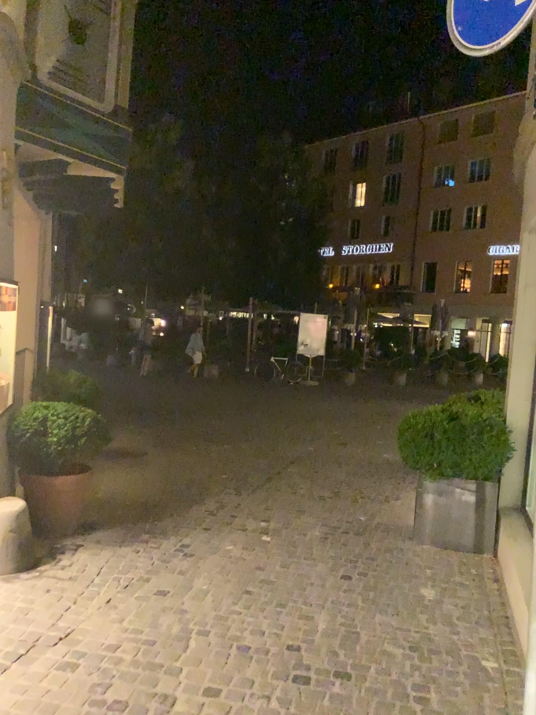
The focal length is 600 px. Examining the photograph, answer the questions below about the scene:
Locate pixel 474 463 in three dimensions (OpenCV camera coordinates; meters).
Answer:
(1.59, 0.87, 4.55)

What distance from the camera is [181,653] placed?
9.67 ft

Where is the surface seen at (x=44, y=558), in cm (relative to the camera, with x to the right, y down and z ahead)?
(-152, 143, 408)

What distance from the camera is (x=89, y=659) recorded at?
285 cm

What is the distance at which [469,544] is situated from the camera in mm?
4711

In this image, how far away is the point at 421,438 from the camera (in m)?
4.92

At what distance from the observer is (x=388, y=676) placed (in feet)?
9.37

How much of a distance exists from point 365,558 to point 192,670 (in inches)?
74.4

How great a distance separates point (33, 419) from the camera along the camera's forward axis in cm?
441

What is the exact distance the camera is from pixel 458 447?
15.3 ft

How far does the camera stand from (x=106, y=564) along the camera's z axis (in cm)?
403

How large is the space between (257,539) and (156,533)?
787 millimetres

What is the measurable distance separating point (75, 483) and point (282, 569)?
5.58ft

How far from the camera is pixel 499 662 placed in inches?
120

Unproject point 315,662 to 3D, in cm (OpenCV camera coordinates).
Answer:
(24, 154, 293)
